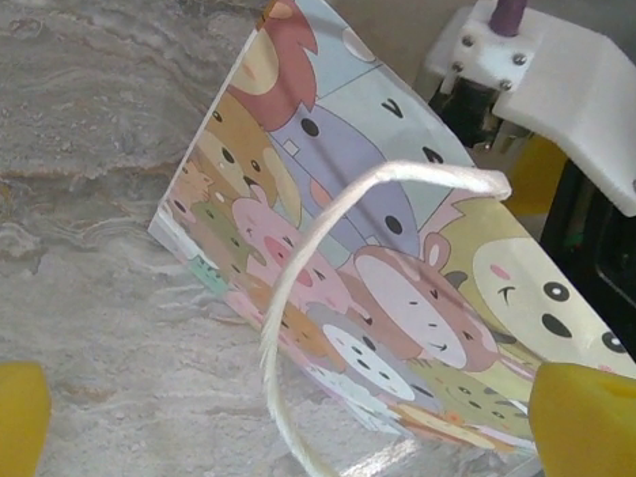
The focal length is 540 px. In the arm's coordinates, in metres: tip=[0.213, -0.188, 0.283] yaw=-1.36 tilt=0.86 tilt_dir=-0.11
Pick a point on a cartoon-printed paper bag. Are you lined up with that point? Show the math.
Cartoon-printed paper bag: pixel (427, 310)
Spot straight below the gripper: (142, 389)
Offset right in the image ~ 0.075 m
Offset up in the image ~ 0.026 m
Image right, in the arm's axes = (cos(yaw), sin(yaw)) = (cos(-1.36), sin(-1.36)) = (0.209, -0.978)
Image up, in the arm's axes = (-sin(yaw), cos(yaw)) = (0.978, 0.209)
Move = offset right * image right + offset up * image up = 0.075 * (0.209, -0.978) + 0.026 * (0.978, 0.209) = (0.041, -0.068) m
Target = tip + move = (0.213, -0.188) + (0.041, -0.068) = (0.254, -0.256) m
Distance to move = sqrt(0.041**2 + (-0.068)**2) = 0.079 m
Lined up (within 0.02 m)? 0.079 >= 0.02, so no
